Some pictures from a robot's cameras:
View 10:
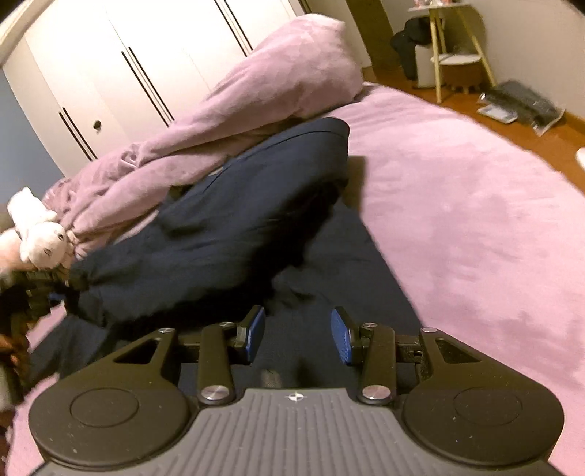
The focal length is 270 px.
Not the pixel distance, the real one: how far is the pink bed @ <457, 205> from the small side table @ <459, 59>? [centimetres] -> 178.8 cm
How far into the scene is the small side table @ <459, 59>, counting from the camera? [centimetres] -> 121.8 cm
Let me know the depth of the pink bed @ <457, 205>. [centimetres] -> 22.7 cm
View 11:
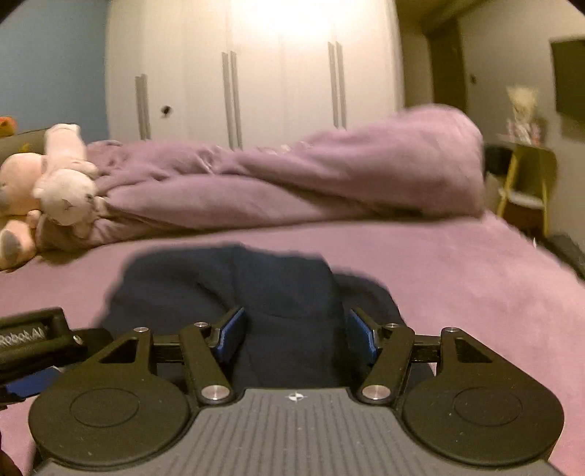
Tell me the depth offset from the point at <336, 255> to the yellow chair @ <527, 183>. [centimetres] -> 100.5 cm
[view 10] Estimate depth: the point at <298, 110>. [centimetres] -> 55.3 cm
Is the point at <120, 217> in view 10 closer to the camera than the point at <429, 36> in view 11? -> Yes
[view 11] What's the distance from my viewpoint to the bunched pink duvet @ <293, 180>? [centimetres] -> 56.0 cm
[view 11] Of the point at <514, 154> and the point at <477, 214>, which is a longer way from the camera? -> The point at <514, 154>
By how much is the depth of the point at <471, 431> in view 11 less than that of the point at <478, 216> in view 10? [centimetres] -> 16.8 cm
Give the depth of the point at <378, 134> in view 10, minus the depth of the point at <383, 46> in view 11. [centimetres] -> -113.5 cm
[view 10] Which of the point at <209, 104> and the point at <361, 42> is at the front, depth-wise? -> The point at <209, 104>
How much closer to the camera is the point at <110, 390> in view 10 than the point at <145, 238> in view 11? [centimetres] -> 55.6 cm
